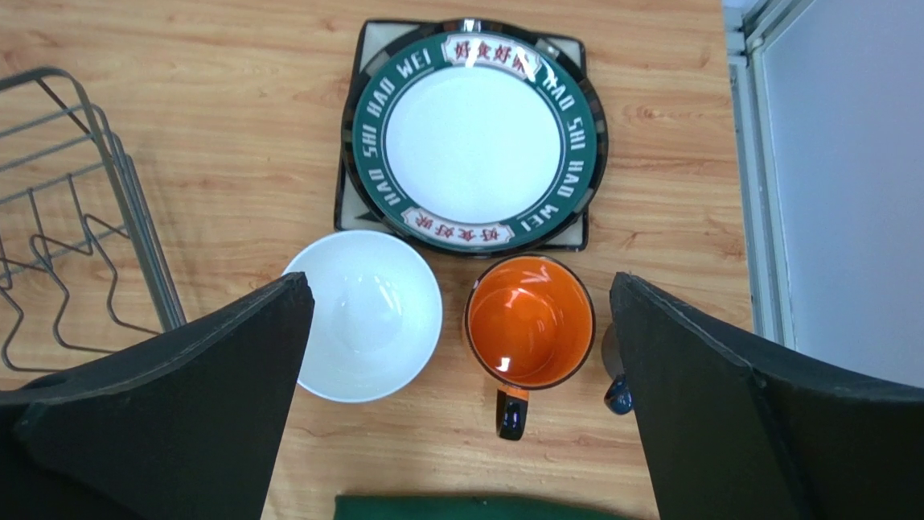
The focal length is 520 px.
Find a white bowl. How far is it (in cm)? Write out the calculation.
Position in the image: (366, 315)
Opposite edges: (354, 230), (377, 399)
Size in pixels = √((377 − 354)² + (399 − 230)²) = 171 px
Physical size ≈ 11.9 cm
Distance from the camera = focal length × physical size ÷ size in pixels = 520 × 11.9 ÷ 171 = 36.2 cm
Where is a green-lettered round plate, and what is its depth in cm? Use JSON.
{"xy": [474, 134], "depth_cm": 45.0}
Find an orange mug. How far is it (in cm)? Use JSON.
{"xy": [531, 321], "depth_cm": 39.8}
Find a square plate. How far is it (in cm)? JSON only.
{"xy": [568, 45], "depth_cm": 49.4}
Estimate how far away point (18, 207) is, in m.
0.43
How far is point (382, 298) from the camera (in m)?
0.40
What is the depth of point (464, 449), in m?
0.40
